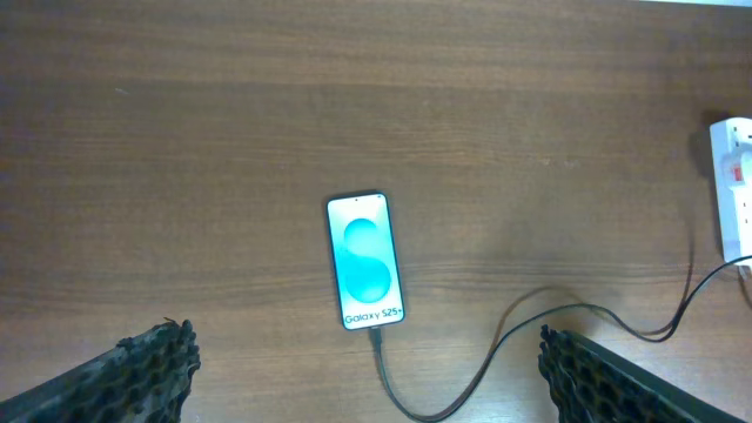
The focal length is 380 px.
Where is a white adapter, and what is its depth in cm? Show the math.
Pixel: (730, 131)
Endpoints: (730, 119), (730, 260)
Span in the image = 260 - 119 = 141 px
Physical span ~ 20.0 cm
Distance = focal length * physical span / span in the image = 380 * 20.0 / 141 = 53.9 cm
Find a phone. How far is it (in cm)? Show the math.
Pixel: (367, 274)
Endpoints: (354, 195), (374, 325)
Span in the image = sqrt((374 - 354)**2 + (325 - 195)**2) = 132 px
Physical span ~ 15.8 cm
Distance = focal length * physical span / span in the image = 380 * 15.8 / 132 = 45.5 cm
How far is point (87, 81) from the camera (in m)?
0.453
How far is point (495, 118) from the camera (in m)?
0.517
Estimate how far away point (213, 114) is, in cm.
46.8
